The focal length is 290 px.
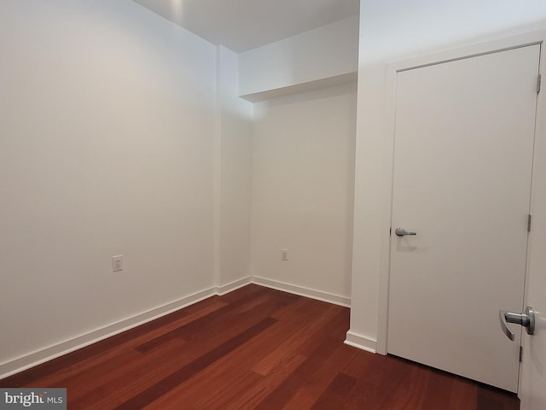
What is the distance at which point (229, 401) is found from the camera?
164cm

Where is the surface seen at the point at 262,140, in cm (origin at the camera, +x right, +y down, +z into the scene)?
(-13, -78, 352)

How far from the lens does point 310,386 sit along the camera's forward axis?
1.77m

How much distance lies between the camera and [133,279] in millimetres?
2477

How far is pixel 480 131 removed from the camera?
68.1 inches

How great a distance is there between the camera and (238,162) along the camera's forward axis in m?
3.39

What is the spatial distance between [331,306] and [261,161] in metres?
1.81

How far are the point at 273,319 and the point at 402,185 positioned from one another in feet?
5.27

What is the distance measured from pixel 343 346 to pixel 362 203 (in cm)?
109

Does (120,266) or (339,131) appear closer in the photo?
(120,266)

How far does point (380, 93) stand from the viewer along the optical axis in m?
2.08

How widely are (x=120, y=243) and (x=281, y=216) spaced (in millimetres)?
1706

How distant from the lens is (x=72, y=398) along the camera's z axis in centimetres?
163

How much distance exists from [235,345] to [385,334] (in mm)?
1113

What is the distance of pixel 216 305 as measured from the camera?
2.94 metres

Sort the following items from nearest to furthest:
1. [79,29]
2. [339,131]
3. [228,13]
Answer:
[79,29] → [228,13] → [339,131]

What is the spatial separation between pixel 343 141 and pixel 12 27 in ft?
8.59

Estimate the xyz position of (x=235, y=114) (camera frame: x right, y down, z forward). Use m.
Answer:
(-0.43, -1.03, 3.32)

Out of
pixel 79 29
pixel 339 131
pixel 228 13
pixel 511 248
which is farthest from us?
pixel 339 131

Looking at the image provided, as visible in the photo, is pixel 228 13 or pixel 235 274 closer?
pixel 228 13

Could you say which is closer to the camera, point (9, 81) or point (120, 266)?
point (9, 81)

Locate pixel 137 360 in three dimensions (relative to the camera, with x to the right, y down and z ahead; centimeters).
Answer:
(-93, 107, 200)

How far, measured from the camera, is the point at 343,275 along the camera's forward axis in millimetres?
3002
